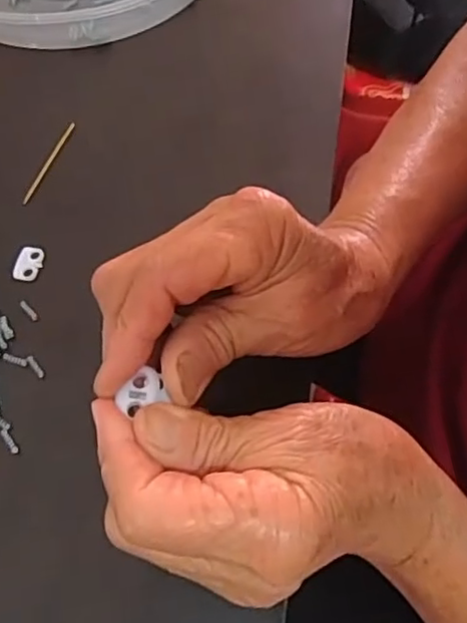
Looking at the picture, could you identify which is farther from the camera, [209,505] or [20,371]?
[20,371]

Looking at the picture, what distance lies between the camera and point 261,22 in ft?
1.312

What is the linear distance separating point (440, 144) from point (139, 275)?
167 millimetres

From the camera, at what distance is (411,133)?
30.9cm

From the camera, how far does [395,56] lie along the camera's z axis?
746 millimetres

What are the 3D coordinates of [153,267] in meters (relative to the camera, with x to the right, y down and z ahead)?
(-0.027, -0.015, 0.216)

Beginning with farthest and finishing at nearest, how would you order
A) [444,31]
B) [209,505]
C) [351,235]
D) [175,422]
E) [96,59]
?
1. [444,31]
2. [96,59]
3. [351,235]
4. [175,422]
5. [209,505]

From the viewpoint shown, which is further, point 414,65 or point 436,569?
point 414,65

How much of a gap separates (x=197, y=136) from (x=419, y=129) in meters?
0.126

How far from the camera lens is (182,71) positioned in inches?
14.98

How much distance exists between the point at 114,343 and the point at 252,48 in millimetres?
251

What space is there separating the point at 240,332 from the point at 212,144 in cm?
17.0

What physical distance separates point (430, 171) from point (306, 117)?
0.322ft

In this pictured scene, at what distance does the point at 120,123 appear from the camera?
36.7 centimetres

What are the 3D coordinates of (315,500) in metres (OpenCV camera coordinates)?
(0.025, 0.056, 0.200)

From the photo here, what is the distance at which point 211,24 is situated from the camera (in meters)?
0.397

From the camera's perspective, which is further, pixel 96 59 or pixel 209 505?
pixel 96 59

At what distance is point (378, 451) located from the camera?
0.223m

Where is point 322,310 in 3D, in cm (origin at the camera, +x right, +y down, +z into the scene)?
(3.2, -0.1, 23.3)

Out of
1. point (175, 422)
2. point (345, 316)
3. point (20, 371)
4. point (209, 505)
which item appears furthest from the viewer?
point (20, 371)

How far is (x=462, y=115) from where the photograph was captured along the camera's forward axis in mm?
307

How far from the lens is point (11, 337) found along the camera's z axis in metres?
0.308

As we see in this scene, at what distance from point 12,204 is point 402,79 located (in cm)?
57.4
